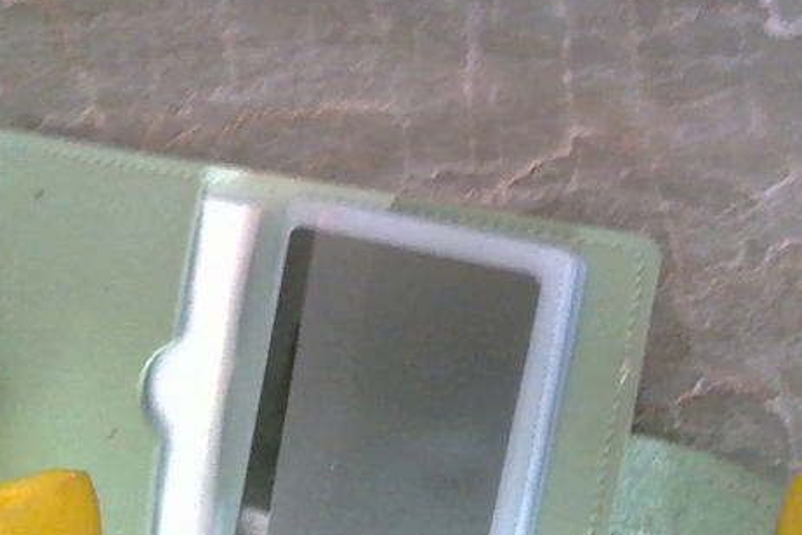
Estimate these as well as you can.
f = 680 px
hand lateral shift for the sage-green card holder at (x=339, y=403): 2.1 cm left.
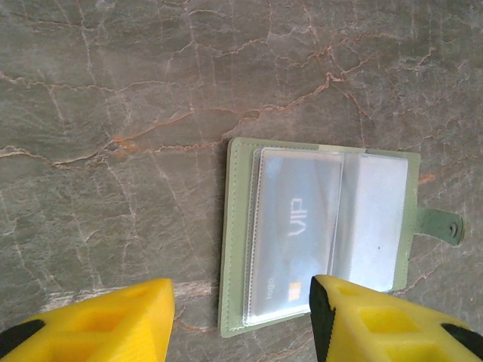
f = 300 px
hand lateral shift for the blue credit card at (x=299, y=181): 3.1 cm right.
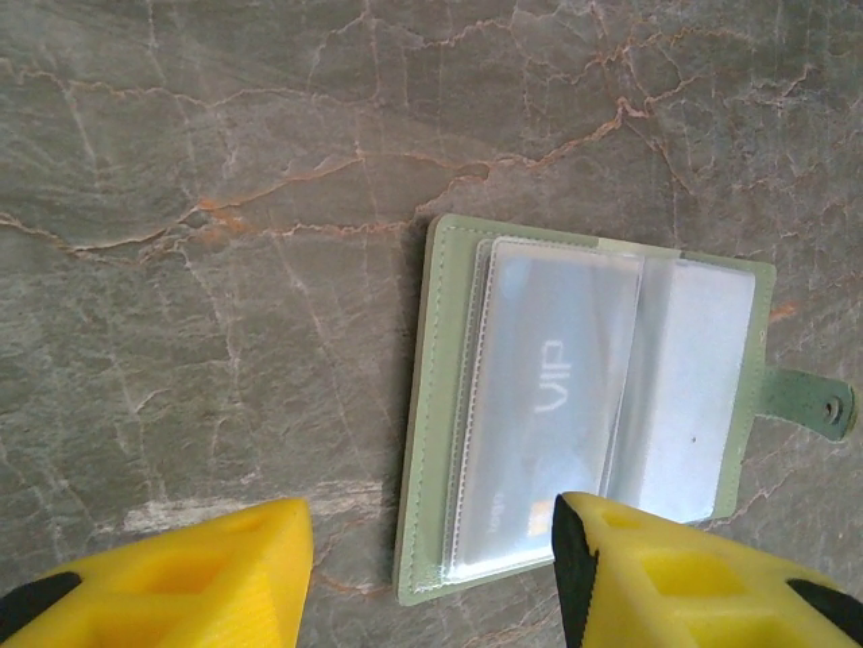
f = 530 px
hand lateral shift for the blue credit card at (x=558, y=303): 3.5 cm right.
